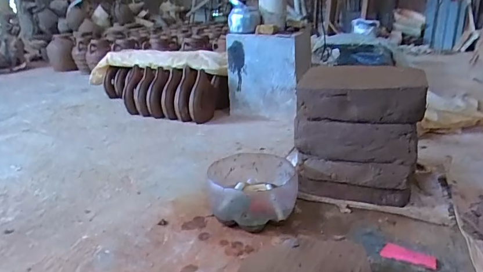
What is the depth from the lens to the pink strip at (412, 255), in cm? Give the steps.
Edge pixels: (381, 249), (437, 262)
Real size parallel to the image plane ≈ 12.7 cm
Size in pixels = √((437 - 381)² + (262 - 249)²) = 57 px
Focal length ≈ 360 px
Distance from the camera = focal length · real size / size in pixels = 360 · 12.7 / 57 = 80.2 cm
